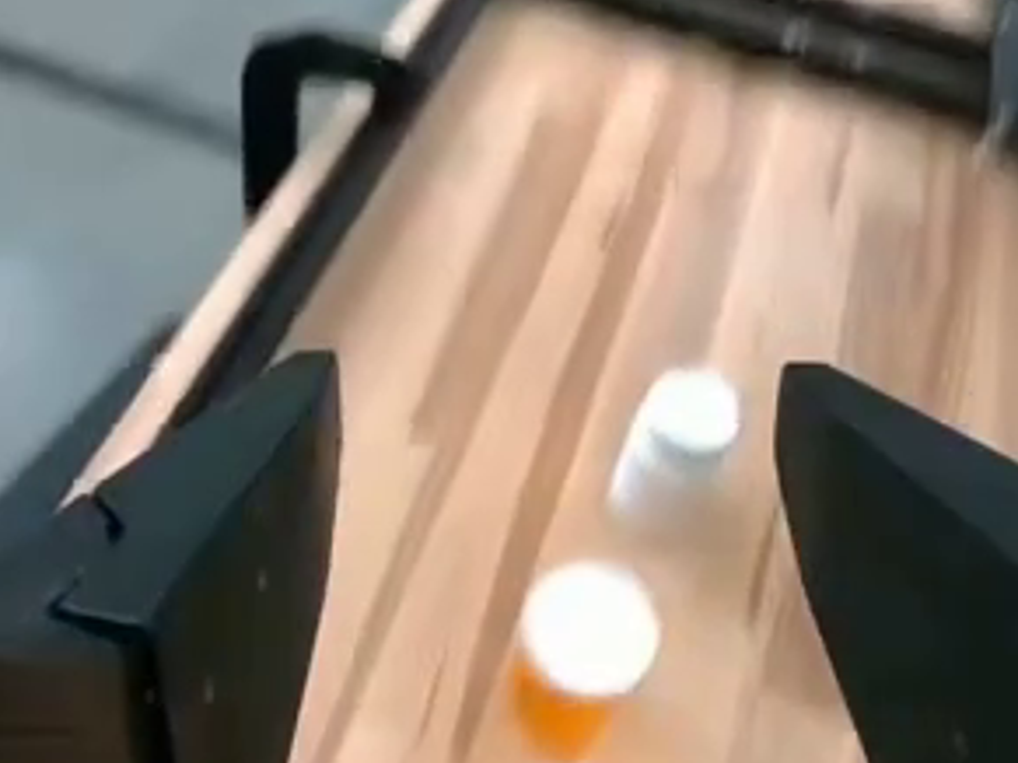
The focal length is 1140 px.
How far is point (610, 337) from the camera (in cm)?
53.8
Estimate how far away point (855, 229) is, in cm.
60.7
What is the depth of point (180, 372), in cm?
48.4
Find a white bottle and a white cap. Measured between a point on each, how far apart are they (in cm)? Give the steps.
White bottle: at (680, 442), depth ≈ 42.4 cm
White cap: at (585, 621), depth ≈ 37.4 cm
Difference across the image ≈ 6.4 cm
Depth difference = 42.4 - 37.4 = 5.0 cm
Total distance = sqrt(difference across the image^2 + depth difference^2) = sqrt(6.4^2 + 5.0^2) = 8.1 cm
